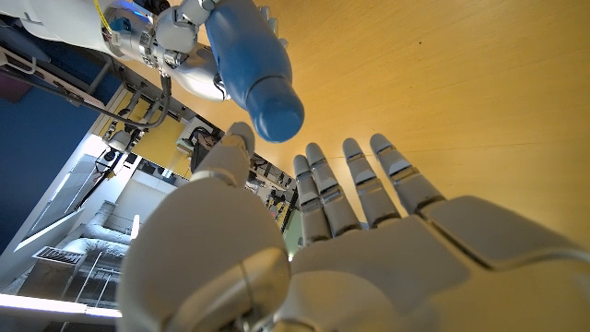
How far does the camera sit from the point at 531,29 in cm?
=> about 26.1 centimetres
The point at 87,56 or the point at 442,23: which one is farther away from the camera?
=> the point at 87,56
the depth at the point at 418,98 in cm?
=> about 42.1 centimetres
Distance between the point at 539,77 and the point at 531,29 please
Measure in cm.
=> about 8.3 centimetres
